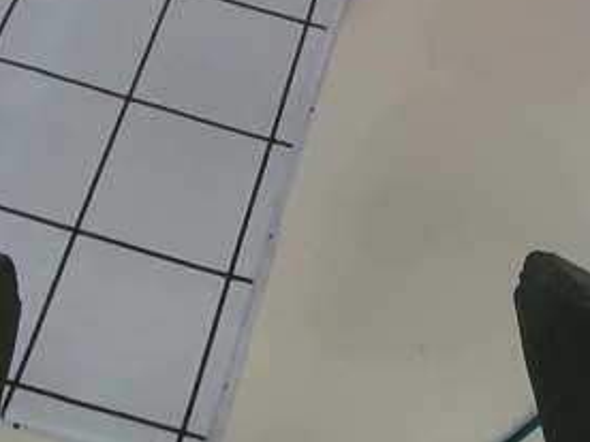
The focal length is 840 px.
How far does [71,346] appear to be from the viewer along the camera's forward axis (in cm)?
40.8

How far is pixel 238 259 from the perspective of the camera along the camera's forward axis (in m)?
0.436

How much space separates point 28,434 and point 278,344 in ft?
0.414

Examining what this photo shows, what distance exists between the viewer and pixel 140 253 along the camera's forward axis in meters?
0.430

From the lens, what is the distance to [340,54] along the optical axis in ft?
1.610

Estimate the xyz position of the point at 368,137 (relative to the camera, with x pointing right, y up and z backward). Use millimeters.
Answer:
(42, 48, -474)

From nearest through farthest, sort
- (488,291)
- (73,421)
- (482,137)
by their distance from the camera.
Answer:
(73,421) < (488,291) < (482,137)

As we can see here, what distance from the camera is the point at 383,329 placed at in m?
0.435

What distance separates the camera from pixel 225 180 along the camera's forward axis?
0.451m

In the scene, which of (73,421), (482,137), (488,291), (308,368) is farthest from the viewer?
(482,137)

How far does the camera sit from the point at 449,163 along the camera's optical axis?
475 mm

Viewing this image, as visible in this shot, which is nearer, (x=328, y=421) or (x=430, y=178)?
(x=328, y=421)

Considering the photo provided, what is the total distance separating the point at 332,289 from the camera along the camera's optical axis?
0.439 metres

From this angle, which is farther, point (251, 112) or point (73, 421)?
point (251, 112)

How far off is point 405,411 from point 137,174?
7.26 inches

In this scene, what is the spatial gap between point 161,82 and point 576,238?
0.248 m

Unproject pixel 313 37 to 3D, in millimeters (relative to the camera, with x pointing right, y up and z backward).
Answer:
(11, 109, -491)

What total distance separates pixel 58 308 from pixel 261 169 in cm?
12.9

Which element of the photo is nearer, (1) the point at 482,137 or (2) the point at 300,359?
(2) the point at 300,359

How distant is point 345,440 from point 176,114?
0.195 m

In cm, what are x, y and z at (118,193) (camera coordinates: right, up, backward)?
(-9.3, 1.5, -43.9)

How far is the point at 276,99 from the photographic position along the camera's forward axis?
47.3cm

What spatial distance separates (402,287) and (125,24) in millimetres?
217
